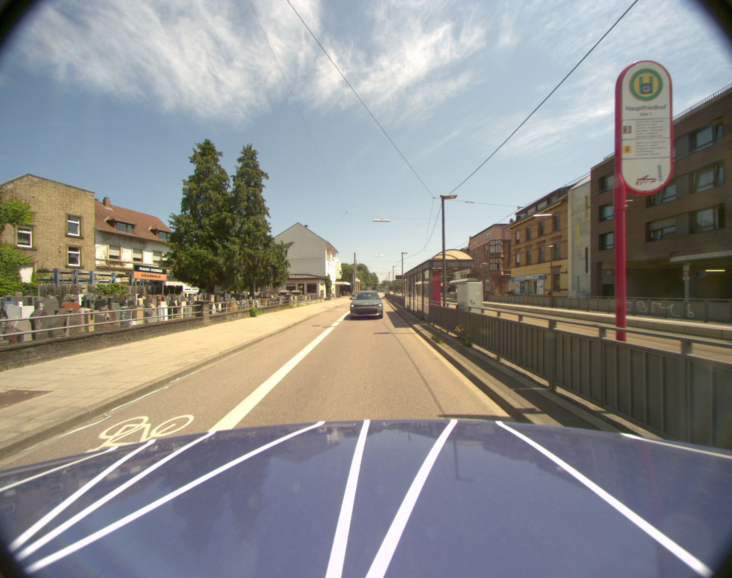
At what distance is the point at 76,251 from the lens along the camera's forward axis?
2777 cm

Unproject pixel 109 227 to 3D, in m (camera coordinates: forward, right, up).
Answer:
(28.72, -28.81, 7.18)

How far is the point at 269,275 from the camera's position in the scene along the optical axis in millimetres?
24967

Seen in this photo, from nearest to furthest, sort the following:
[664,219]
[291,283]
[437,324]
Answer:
1. [437,324]
2. [664,219]
3. [291,283]

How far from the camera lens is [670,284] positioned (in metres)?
26.6

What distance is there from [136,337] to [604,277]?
121ft

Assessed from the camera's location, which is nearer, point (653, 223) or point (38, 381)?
point (38, 381)

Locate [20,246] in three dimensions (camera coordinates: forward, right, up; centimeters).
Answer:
(2254, -3045, 398)

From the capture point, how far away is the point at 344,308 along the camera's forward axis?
79.2ft

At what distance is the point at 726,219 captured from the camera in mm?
16720

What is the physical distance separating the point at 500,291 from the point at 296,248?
3966 cm

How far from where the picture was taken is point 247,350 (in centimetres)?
748

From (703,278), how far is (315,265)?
44.4m

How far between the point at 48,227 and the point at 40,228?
0.59m

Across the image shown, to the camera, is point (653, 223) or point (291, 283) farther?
point (291, 283)

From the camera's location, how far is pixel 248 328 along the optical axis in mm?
10828

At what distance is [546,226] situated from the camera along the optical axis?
35080 millimetres

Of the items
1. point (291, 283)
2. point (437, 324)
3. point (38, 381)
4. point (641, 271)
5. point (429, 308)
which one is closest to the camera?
point (38, 381)

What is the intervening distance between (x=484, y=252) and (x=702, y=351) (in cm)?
5141

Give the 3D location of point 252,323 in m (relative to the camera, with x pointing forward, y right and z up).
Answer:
(12.71, -5.68, -1.54)

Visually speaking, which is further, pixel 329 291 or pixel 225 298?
pixel 329 291

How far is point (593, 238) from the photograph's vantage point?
2718 cm

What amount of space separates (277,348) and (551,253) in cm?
3823
